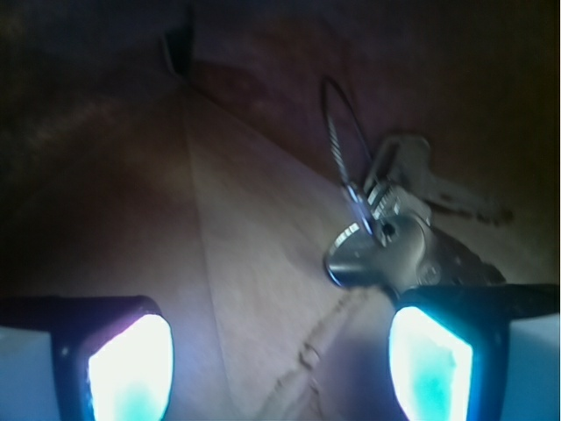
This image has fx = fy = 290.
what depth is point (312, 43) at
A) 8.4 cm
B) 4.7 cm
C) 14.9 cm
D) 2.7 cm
A
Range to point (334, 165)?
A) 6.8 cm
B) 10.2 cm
B
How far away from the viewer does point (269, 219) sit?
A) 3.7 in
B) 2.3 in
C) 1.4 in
A
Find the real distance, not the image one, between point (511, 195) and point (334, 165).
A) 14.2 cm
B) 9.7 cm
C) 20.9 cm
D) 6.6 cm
D
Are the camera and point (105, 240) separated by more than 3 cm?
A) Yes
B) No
A
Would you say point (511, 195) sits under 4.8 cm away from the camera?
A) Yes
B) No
B
